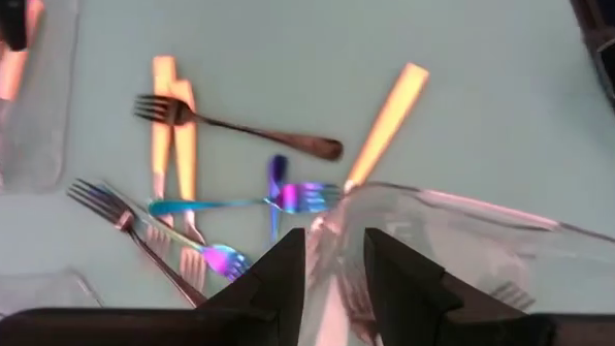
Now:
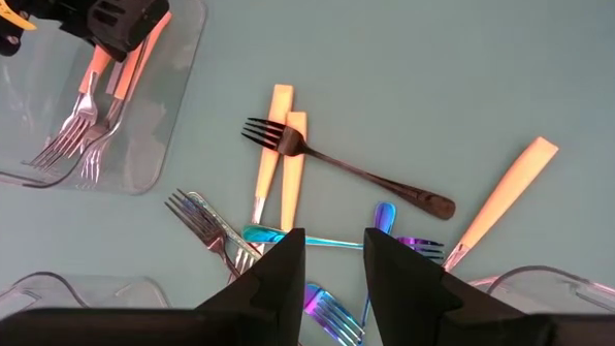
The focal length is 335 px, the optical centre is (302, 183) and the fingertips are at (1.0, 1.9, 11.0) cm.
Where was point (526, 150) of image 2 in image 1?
[399, 77]
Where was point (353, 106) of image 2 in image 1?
[235, 65]
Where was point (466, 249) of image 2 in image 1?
[357, 186]
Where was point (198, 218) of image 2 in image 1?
[105, 203]
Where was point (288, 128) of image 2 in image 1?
[173, 100]
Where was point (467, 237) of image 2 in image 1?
[356, 173]
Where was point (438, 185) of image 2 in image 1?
[322, 128]
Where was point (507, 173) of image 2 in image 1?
[384, 104]
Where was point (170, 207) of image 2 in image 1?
[75, 197]
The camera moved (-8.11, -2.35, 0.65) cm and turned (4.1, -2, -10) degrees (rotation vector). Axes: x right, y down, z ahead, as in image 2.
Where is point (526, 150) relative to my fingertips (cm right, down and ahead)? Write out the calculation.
In image 1: (399, 77)
Lens distortion: small
Corrected for the turn = (399, 77) rotated by (-4.1, 2, 10) degrees = (425, 121)
Disparity in x = 425 - 526 = -101 px
Pixels from centre = 425 - 302 = 123 px
Depth = (focal length * move right - pixels from centre * move ahead) / disparity = (335 * (-8.11) - 123 * 0.65) / (-101) = (-2716.85 - 79.95) / (-101) = -2796.8 / (-101) = 27.7 cm
Right of the camera ≈ 18.8 cm
Down from the camera ≈ -2.7 cm
From the fingertips = (right, down, depth) - fingertips = (18.8, -2.7, 27.7) - (1.0, 1.9, 11.0) = (17.8, -4.6, 16.7) cm
Between the fingers? no
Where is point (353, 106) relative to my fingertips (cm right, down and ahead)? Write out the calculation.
In image 1: (235, 65)
Lens distortion: small
Corrected for the turn = (235, 65) rotated by (-4.1, 2, 10) degrees = (267, 83)
Disparity in x = 267 - 353 = -86 px
Pixels from centre = 267 - 302 = -35 px
Depth = (focal length * move right - pixels from centre * move ahead) / disparity = (335 * (-8.11) - (-35) * 0.65) / (-86) = (-2716.85 - (-22.75)) / (-86) = -2694.1 / (-86) = 31.3 cm
Right of the camera = (x - centre x) * depth / focal length = (353 - 302) * 31.3 / 335 = 4.8 cm
Down from the camera = (y - centre y) * depth / focal length = (106 - 183) * 31.3 / 335 = -7.2 cm
From the fingertips = (right, down, depth) - fingertips = (4.8, -7.2, 31.3) - (1.0, 1.9, 11.0) = (3.8, -9.1, 20.3) cm
Between the fingers? no
